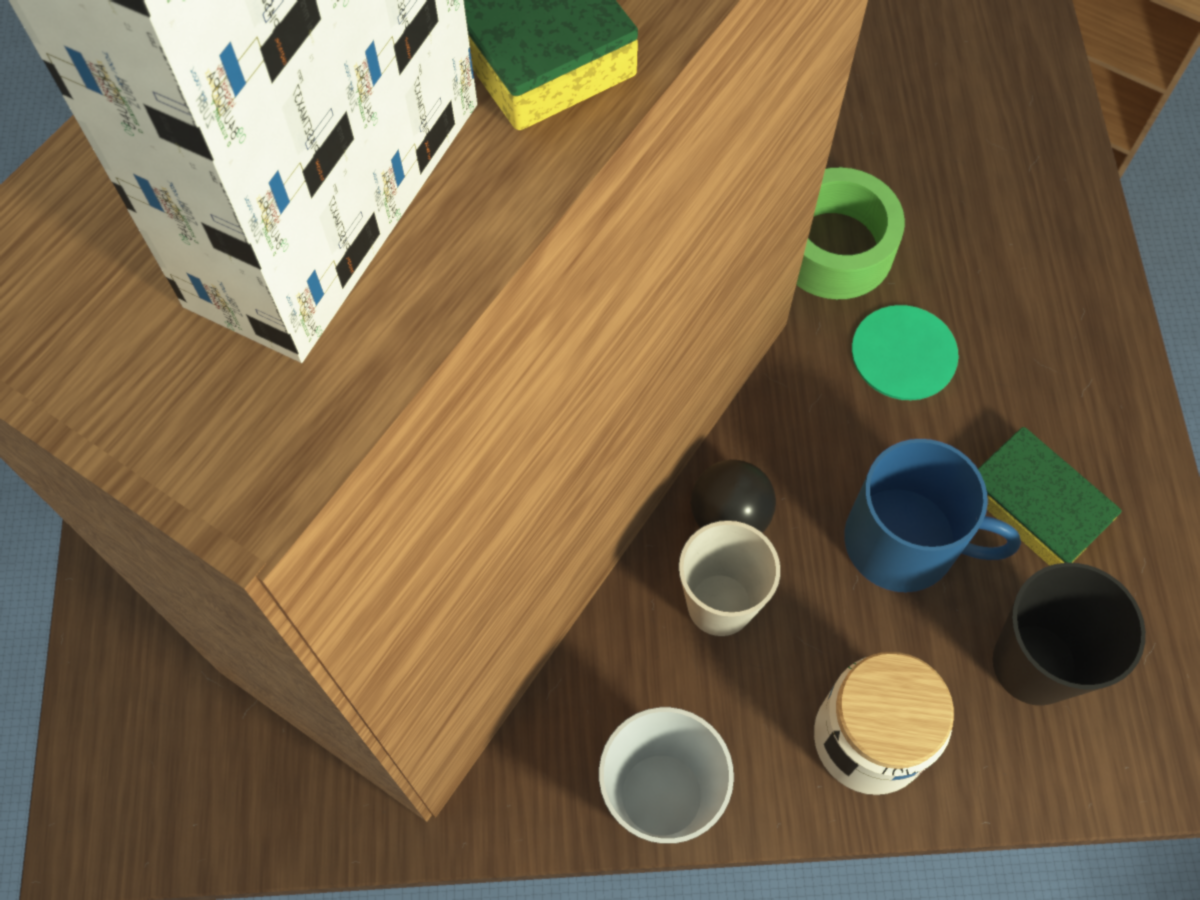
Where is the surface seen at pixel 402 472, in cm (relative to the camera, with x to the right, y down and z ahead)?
(-8.1, 0.9, 54.3)

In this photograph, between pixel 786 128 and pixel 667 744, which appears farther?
pixel 667 744

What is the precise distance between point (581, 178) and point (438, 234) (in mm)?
65

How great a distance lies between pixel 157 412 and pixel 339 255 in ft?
0.303

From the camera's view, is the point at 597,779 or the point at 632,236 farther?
the point at 597,779

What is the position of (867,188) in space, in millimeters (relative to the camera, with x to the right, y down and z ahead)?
(231, -226, 1145)

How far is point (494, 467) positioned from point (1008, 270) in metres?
0.684

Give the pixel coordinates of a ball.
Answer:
(733, 495)

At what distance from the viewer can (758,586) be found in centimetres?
101.1

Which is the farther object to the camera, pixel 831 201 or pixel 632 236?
pixel 831 201

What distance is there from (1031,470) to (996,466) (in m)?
0.028

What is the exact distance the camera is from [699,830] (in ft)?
2.910

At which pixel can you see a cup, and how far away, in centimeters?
(727,576), 104.7 centimeters

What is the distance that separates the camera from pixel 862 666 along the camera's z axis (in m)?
0.919

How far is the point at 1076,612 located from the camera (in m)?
0.991

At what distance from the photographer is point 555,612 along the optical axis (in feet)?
3.130

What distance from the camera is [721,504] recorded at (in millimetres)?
1010

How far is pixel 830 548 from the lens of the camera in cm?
106.1

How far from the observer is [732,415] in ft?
3.640
